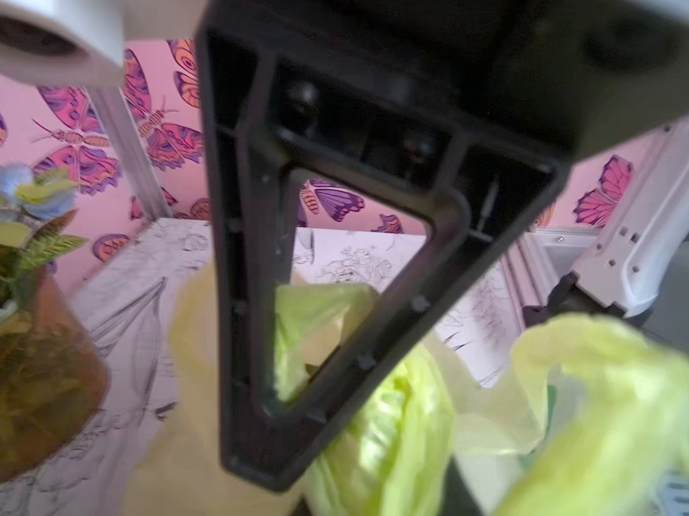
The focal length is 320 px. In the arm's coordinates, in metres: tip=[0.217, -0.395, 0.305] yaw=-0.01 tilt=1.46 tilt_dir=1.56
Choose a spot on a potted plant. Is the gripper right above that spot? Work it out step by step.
Potted plant: at (25, 371)
Going straight down, the gripper lands at: (389, 405)
Offset right in the picture ≈ -0.350 m
Offset up in the picture ≈ 0.134 m
Picture right, in the arm's axes = (cos(yaw), sin(yaw)) = (cos(-0.01), sin(-0.01)) = (1.000, -0.010)
Picture up, in the arm's axes = (-sin(yaw), cos(yaw)) = (0.010, 1.000)
Move = offset right · picture right + offset up · picture up = -0.350 · (1.000, -0.010) + 0.134 · (0.010, 1.000) = (-0.349, 0.138) m
Target = tip + move = (0.217, -0.395) + (-0.349, 0.138) = (-0.132, -0.257) m
Length of the move = √((-0.349)² + 0.138²) = 0.375 m
Lined up (within 0.02 m)? 0.375 ≥ 0.02, so no
